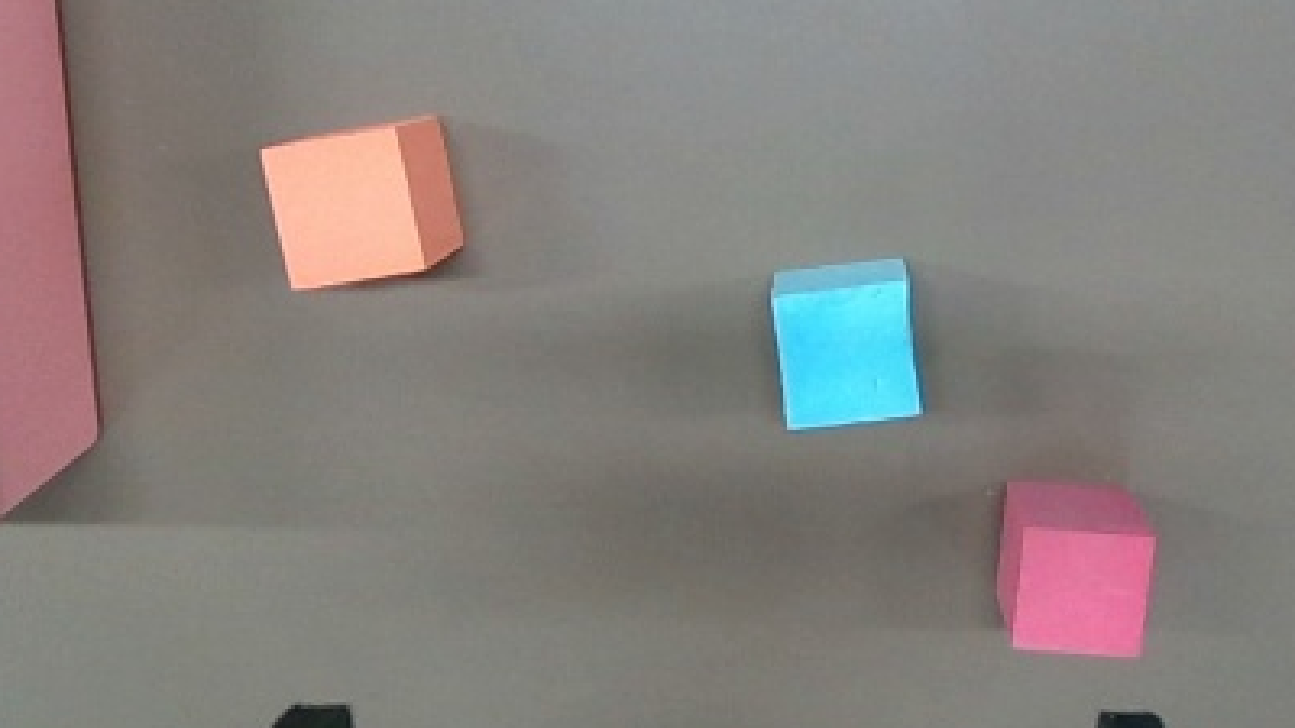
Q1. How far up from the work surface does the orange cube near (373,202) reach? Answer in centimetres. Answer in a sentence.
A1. As it sits, the orange cube near (373,202) is 6.3 centimetres tall.

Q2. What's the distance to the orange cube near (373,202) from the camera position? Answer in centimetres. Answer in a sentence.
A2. The camera sees the orange cube near (373,202) at a depth of 52.7 centimetres.

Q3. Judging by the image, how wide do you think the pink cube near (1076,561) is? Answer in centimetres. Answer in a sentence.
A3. The real-world width of the pink cube near (1076,561) is close to 6.5 centimetres.

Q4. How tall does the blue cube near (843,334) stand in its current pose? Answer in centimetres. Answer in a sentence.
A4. In this pose, the height of the blue cube near (843,334) is 6.6 centimetres.

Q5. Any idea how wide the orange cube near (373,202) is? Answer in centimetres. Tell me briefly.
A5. Edge to edge, the orange cube near (373,202) spans 7.6 centimetres.

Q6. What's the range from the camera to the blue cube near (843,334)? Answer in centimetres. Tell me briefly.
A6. The depth of the blue cube near (843,334) is 53.3 centimetres.

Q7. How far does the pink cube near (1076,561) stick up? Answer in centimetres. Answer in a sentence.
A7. In this pose, the height of the pink cube near (1076,561) is 6.1 centimetres.

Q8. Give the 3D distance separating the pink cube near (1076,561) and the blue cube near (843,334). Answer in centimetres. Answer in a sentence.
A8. The segment joining the pink cube near (1076,561) and the blue cube near (843,334) has a length of 14.7 centimetres.

